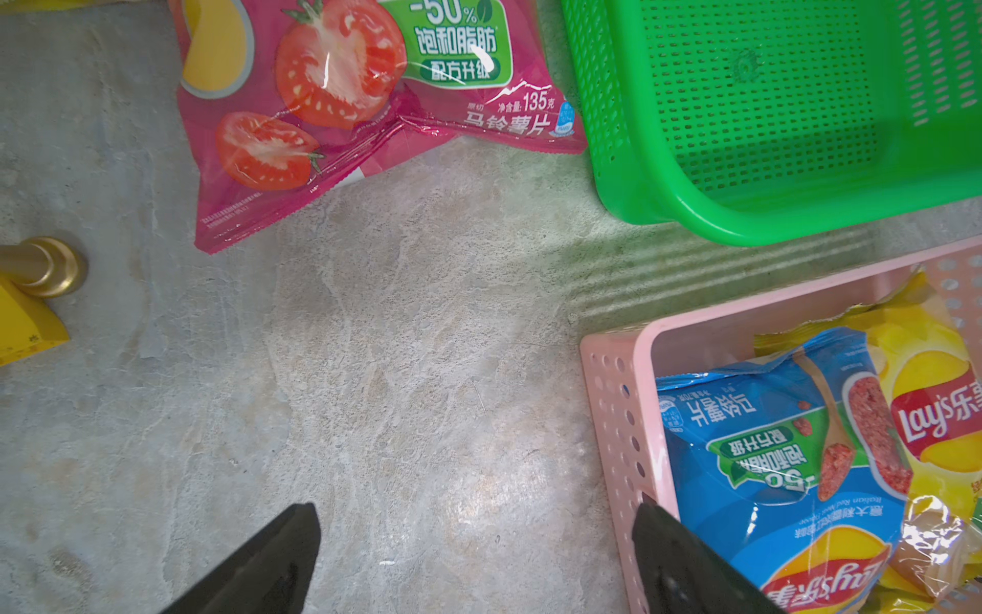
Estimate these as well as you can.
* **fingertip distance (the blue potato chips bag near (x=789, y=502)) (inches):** 7.7
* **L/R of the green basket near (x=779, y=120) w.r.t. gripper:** right
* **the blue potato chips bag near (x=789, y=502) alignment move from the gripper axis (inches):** 6.7 to the right and 3.1 down
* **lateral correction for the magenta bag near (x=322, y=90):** left
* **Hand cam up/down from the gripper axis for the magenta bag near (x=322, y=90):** up
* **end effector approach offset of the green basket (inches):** 10.6
